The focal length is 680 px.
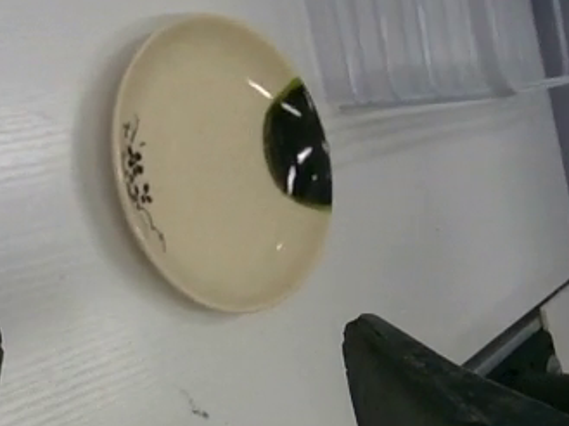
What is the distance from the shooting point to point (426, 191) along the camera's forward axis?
1.697ft

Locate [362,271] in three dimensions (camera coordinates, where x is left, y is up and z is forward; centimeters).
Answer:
(-4.9, -3.8, 44.3)

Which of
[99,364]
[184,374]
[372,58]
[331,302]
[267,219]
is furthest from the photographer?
[372,58]

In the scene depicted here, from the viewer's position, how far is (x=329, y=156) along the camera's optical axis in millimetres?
402

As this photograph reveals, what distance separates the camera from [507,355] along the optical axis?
57.3 cm

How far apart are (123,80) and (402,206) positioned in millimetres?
249

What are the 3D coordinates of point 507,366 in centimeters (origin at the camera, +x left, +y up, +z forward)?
(-18.0, -12.5, 56.9)

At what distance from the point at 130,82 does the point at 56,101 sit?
0.04m

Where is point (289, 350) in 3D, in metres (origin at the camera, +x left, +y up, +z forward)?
(-0.002, -0.078, 0.381)

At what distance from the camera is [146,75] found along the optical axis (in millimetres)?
324

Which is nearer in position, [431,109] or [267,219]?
[267,219]

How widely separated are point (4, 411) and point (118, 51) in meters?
0.17

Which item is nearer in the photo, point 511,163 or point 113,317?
point 113,317

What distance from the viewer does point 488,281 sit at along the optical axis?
572 millimetres

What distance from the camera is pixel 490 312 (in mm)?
568

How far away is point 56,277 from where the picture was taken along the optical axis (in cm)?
27.6

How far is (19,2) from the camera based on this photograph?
0.923 feet

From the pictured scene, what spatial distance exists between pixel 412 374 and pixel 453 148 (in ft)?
1.54

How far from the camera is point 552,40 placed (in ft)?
2.52

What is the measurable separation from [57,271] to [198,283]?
0.251 ft

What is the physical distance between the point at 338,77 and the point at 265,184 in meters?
0.11

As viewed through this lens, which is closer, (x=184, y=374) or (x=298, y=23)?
(x=184, y=374)

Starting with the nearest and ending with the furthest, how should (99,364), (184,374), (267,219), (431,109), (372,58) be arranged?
(99,364) < (184,374) < (267,219) < (372,58) < (431,109)
